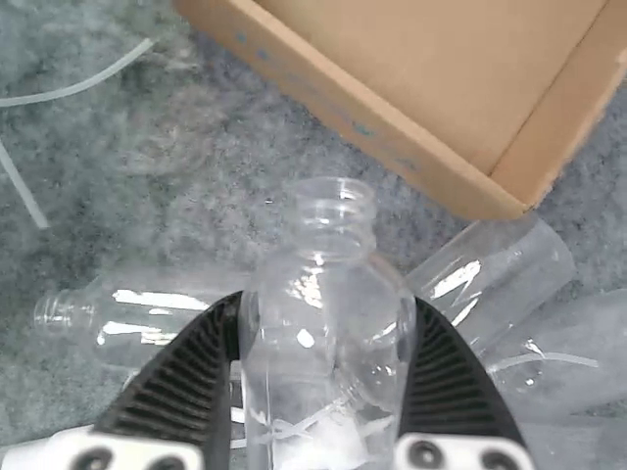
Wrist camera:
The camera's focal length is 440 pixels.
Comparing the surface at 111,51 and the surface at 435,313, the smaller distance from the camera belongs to the surface at 435,313.
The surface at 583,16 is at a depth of 204 mm.
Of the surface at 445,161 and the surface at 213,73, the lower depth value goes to the surface at 445,161.
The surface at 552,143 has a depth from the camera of 166 mm.
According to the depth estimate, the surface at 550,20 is 204 mm from the camera.
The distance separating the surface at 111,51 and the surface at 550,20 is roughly 199 mm.
